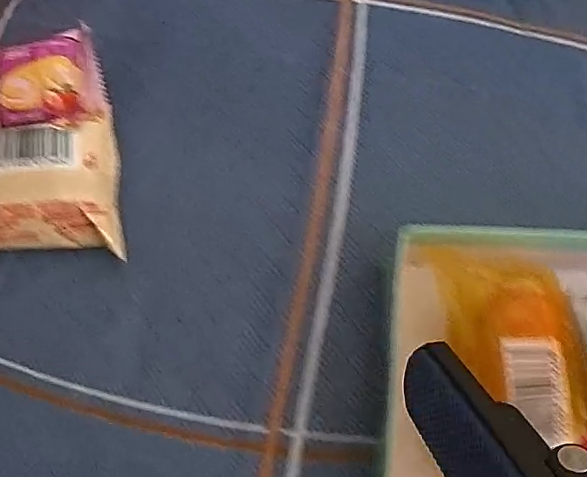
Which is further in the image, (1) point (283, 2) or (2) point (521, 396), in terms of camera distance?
(1) point (283, 2)

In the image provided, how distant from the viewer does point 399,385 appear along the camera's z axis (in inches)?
6.92

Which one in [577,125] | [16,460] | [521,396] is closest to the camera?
[521,396]

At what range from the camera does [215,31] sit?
0.869 feet

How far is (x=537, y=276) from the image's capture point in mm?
187

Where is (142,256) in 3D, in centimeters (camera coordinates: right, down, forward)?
(-6.2, 0.8, 21.7)

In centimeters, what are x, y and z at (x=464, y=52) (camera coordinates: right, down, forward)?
(9.8, -9.8, 27.3)

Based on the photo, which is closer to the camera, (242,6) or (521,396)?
(521,396)

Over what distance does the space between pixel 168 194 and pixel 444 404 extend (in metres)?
0.163

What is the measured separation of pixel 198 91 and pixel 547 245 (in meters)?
0.174

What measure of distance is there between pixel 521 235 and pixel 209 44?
17.7 centimetres

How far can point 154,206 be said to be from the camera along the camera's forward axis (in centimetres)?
22.5

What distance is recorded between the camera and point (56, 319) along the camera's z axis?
20.2cm

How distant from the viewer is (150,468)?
0.605 feet

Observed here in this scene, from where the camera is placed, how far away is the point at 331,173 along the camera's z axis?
0.238 metres

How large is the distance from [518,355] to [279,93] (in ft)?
0.527

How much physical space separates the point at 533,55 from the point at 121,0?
0.241 m

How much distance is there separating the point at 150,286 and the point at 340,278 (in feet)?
0.255

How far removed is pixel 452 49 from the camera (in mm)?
273

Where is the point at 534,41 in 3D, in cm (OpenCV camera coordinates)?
(14.9, -11.1, 28.3)

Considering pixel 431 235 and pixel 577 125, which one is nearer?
pixel 431 235

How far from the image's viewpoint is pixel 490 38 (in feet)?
0.919

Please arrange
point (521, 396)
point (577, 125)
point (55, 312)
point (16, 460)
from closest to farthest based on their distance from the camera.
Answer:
point (521, 396)
point (16, 460)
point (55, 312)
point (577, 125)
